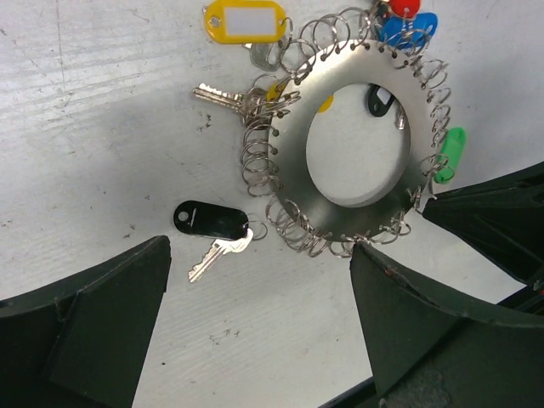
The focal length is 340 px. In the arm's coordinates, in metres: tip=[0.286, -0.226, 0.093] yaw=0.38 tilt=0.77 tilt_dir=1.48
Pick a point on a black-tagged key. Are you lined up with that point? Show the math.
Black-tagged key: pixel (199, 218)
Where the gripper would land if it went straight down: (219, 212)
Error right in the image: about -0.012 m
Error up in the image: about -0.004 m
Image right, in the arm's axes = (cos(yaw), sin(yaw)) = (cos(0.38), sin(0.38)) = (0.929, 0.371)
Image up, in the arm's axes = (-sin(yaw), cos(yaw)) = (-0.371, 0.929)
Move = error right * image right + error up * image up = -0.012 * (0.929, 0.371) + (-0.004) * (-0.371, 0.929) = (-0.010, -0.008) m
New position = tip + move = (0.286, -0.226) + (-0.010, -0.008) = (0.276, -0.234) m
Distance to move = sqrt((-0.010)^2 + (-0.008)^2) = 0.013 m
Lined up (within 0.02 m)? 0.013 < 0.02, so yes
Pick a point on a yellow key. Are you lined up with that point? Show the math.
Yellow key: pixel (235, 21)
Where the gripper would land if it went straight down: (219, 212)
Error right in the image: about 0.012 m
Error up in the image: about 0.113 m
Image right, in the arm's axes = (cos(yaw), sin(yaw)) = (cos(0.38), sin(0.38)) = (0.929, 0.371)
Image up, in the arm's axes = (-sin(yaw), cos(yaw)) = (-0.371, 0.929)
Move = error right * image right + error up * image up = 0.012 * (0.929, 0.371) + 0.113 * (-0.371, 0.929) = (-0.031, 0.109) m
New position = tip + move = (0.286, -0.226) + (-0.031, 0.109) = (0.255, -0.117) m
Distance to move = sqrt((-0.031)^2 + 0.109^2) = 0.113 m
Lined up (within 0.02 m)? 0.113 >= 0.02, so no
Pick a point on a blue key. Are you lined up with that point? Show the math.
Blue key: pixel (426, 21)
Where the gripper would land if it went straight down: (219, 212)
Error right in the image: about 0.145 m
Error up in the image: about 0.125 m
Image right, in the arm's axes = (cos(yaw), sin(yaw)) = (cos(0.38), sin(0.38)) = (0.929, 0.371)
Image up, in the arm's axes = (-sin(yaw), cos(yaw)) = (-0.371, 0.929)
Move = error right * image right + error up * image up = 0.145 * (0.929, 0.371) + 0.125 * (-0.371, 0.929) = (0.088, 0.170) m
New position = tip + move = (0.286, -0.226) + (0.088, 0.170) = (0.374, -0.056) m
Distance to move = sqrt(0.088^2 + 0.170^2) = 0.191 m
Lined up (within 0.02 m)? 0.191 >= 0.02, so no
